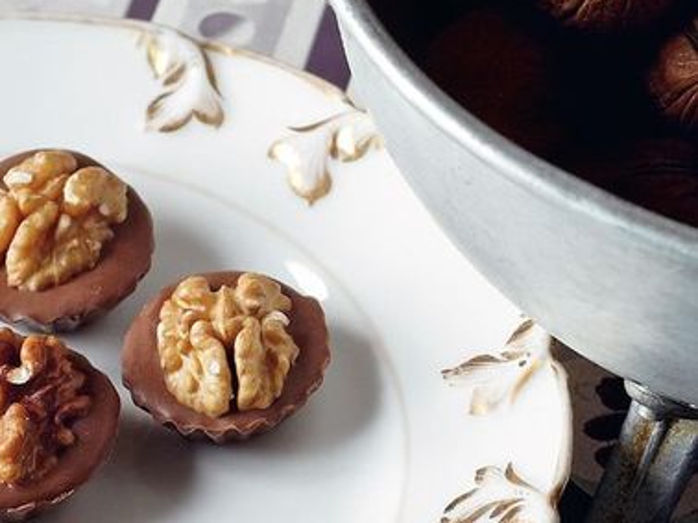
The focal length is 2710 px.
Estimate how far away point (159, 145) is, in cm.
58.7
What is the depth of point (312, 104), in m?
0.587
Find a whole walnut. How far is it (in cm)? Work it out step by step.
Location: (501, 76)
Edges: (449, 26), (562, 137)
Apparent span = sqrt((562 - 449)**2 + (137 - 26)**2) = 158 px
Actual span ~ 2.7 cm
Distance = focal length * actual span / apparent span = 2710 * 2.7 / 158 = 46.3 cm
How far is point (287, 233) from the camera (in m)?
0.572
